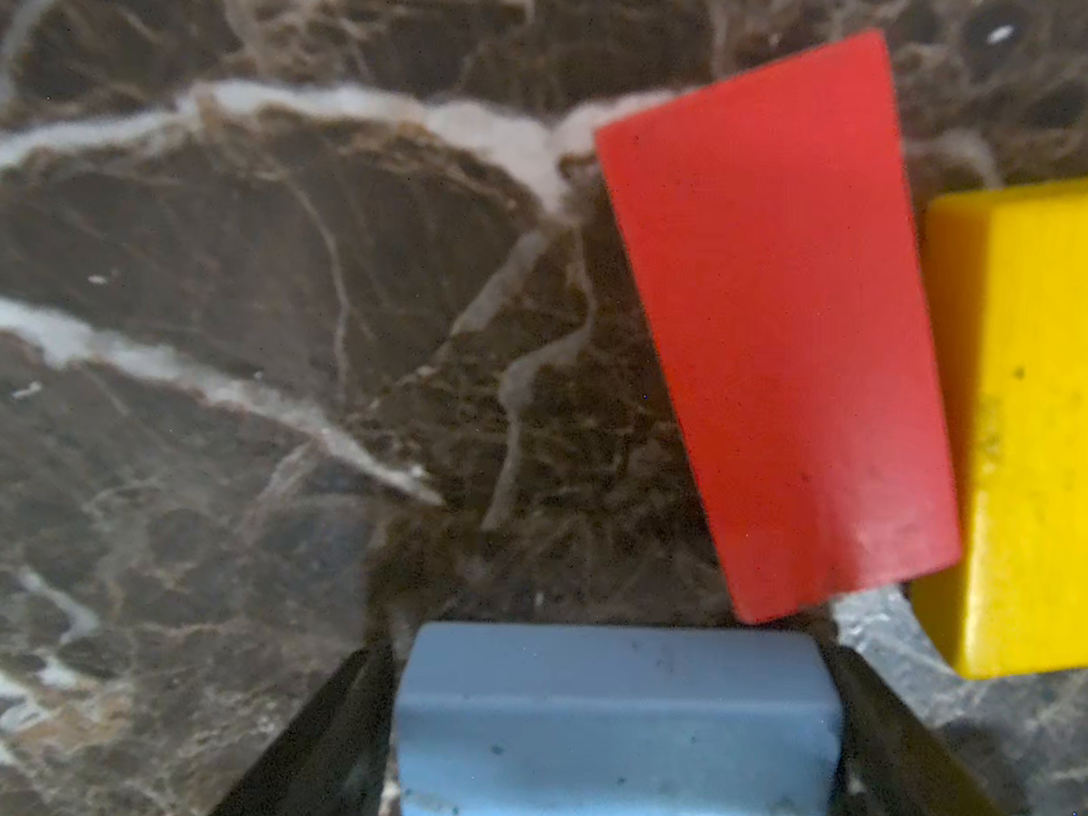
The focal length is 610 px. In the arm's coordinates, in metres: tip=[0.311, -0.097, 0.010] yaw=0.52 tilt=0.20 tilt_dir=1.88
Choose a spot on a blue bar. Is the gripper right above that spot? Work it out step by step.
Blue bar: at (616, 747)
Going straight down, the gripper lands at: (604, 681)
Error right in the image ~ 0.001 m
Error up in the image ~ 0.002 m
Image right, in the arm's axes = (cos(yaw), sin(yaw)) = (cos(0.52), sin(0.52)) = (0.868, 0.497)
Image up, in the arm's axes = (-sin(yaw), cos(yaw)) = (-0.497, 0.868)
Move = error right * image right + error up * image up = 0.001 * (0.868, 0.497) + 0.002 * (-0.497, 0.868) = (0.000, 0.002) m
Target = tip + move = (0.311, -0.097) + (0.000, 0.002) = (0.311, -0.095) m
Length of the move = sqrt(0.000**2 + 0.002**2) = 0.002 m
Lined up (within 0.02 m)? 0.002 < 0.02, so yes
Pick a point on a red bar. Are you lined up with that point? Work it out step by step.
Red bar: at (776, 323)
Going straight down, the gripper lands at: (604, 681)
Error right in the image ~ 0.018 m
Error up in the image ~ 0.058 m
Image right, in the arm's axes = (cos(yaw), sin(yaw)) = (cos(0.52), sin(0.52)) = (0.868, 0.497)
Image up, in the arm's axes = (-sin(yaw), cos(yaw)) = (-0.497, 0.868)
Move = error right * image right + error up * image up = 0.018 * (0.868, 0.497) + 0.058 * (-0.497, 0.868) = (-0.013, 0.059) m
Target = tip + move = (0.311, -0.097) + (-0.013, 0.059) = (0.298, -0.038) m
Length of the move = sqrt((-0.013)**2 + 0.059**2) = 0.060 m
Lined up (within 0.02 m)? 0.060 >= 0.02, so no
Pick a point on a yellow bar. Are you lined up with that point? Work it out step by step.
Yellow bar: at (1077, 427)
Going straight down, the gripper lands at: (604, 681)
Error right in the image ~ 0.054 m
Error up in the image ~ 0.045 m
Image right, in the arm's axes = (cos(yaw), sin(yaw)) = (cos(0.52), sin(0.52)) = (0.868, 0.497)
Image up, in the arm's axes = (-sin(yaw), cos(yaw)) = (-0.497, 0.868)
Move = error right * image right + error up * image up = 0.054 * (0.868, 0.497) + 0.045 * (-0.497, 0.868) = (0.025, 0.066) m
Target = tip + move = (0.311, -0.097) + (0.025, 0.066) = (0.336, -0.031) m
Length of the move = sqrt(0.025**2 + 0.066**2) = 0.071 m
Lined up (within 0.02 m)? 0.071 >= 0.02, so no
